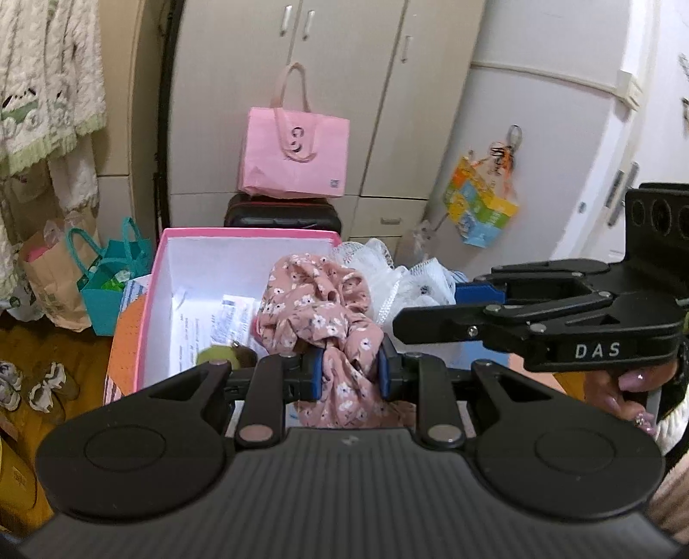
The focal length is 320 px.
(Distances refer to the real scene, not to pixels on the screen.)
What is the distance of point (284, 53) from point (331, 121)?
0.27 metres

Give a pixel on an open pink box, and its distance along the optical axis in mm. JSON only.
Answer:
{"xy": [241, 234], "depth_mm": 344}

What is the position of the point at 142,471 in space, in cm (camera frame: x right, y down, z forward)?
(-3.6, 3.6, 3.9)

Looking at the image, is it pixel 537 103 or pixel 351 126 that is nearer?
pixel 537 103

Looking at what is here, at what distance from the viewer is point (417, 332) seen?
135mm

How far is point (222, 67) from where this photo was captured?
760 mm

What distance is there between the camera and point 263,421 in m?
0.06

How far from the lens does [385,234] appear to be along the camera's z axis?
138.3 centimetres

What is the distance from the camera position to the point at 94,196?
862 millimetres

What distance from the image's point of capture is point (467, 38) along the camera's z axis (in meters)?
0.94

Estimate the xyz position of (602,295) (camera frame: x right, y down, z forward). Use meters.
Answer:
(0.125, 0.015, 0.121)

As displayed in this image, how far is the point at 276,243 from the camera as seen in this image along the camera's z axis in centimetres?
36.5

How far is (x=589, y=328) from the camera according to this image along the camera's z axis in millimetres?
95

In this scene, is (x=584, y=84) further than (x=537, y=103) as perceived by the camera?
No

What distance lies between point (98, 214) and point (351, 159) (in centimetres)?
99.4

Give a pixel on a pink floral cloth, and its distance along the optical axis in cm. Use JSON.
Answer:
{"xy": [319, 301], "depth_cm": 15.0}

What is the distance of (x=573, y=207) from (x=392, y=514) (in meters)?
0.94

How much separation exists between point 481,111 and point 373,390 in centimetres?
123.2

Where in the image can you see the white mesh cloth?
[388,275]
